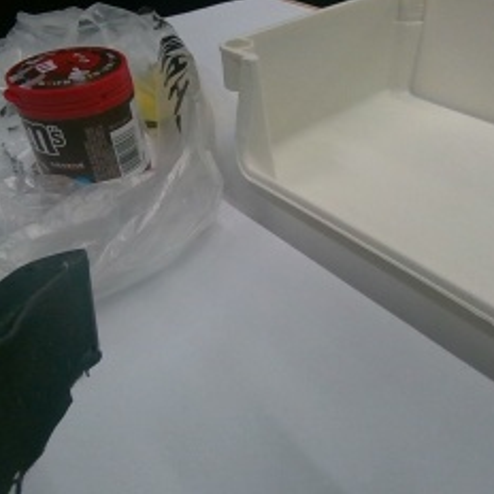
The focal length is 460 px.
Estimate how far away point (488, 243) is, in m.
0.250
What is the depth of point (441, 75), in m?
0.360
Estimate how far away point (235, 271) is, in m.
0.236
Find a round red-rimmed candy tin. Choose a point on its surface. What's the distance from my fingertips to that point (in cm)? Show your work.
Where the fingertips would meet: at (314, 264), depth ≈ 11.2 cm
Round red-rimmed candy tin: at (71, 88), depth ≈ 23.1 cm
Forward = object depth − fingertip depth = 23.1 − 11.2 = 11.9 cm
Right of the fingertips ≈ -11.2 cm
Down from the fingertips ≈ -8.2 cm
Straight-line distance = √(forward² + right² + down²) = √(11.9² + (-11.2)² + (-8.2)²) = 18.3 cm
